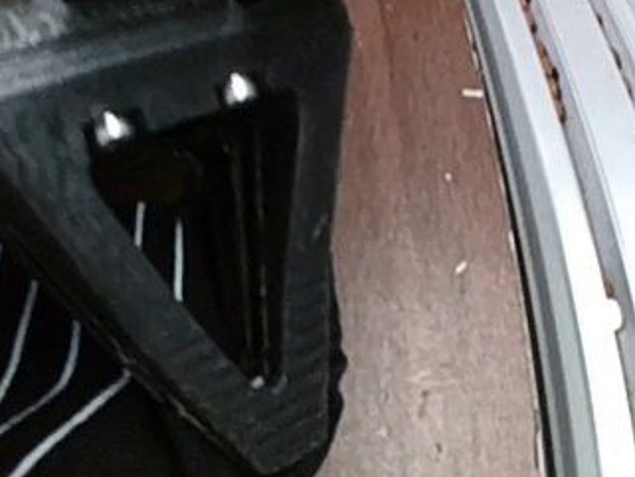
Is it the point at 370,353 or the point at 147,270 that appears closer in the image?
the point at 147,270

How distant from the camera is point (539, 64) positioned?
0.642 ft

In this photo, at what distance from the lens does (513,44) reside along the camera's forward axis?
19.8 centimetres

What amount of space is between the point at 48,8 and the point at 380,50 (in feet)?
0.415

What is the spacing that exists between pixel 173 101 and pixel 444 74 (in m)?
0.118

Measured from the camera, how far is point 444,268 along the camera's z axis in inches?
6.04

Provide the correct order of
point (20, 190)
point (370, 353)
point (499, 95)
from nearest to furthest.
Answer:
1. point (20, 190)
2. point (370, 353)
3. point (499, 95)

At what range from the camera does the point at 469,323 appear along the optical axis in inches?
5.78

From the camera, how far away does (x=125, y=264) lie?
8.9 cm

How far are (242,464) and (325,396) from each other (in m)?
0.018

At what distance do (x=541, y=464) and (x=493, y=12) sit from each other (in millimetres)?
143

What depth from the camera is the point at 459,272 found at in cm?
15.4

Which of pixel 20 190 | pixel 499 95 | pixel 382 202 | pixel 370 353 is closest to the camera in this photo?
pixel 20 190

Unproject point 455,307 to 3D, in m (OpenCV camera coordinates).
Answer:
(0.031, 0.016, 0.148)

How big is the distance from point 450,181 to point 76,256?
0.350ft

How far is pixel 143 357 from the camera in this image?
9.5cm

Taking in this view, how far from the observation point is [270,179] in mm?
106

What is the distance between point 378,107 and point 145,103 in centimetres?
10.1

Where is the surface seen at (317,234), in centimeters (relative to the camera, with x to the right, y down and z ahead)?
(0.0, -0.1, 10.7)

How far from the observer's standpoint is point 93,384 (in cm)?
12.1

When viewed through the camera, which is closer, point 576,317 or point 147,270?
point 147,270

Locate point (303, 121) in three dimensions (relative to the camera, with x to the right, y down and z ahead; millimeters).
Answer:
(-2, -18, 102)

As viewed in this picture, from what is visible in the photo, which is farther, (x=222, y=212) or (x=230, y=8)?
(x=222, y=212)
